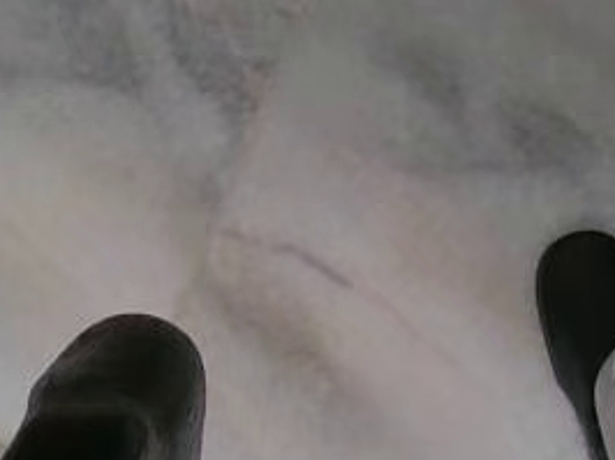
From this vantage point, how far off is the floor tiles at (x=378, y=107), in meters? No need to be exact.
0.62
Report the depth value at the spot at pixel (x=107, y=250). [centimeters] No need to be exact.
66
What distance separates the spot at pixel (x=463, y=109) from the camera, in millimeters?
611
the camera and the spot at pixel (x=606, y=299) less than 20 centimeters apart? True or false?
False.
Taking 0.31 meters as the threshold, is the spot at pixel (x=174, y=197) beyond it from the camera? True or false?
True.
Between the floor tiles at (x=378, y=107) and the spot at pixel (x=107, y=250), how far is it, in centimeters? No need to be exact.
21
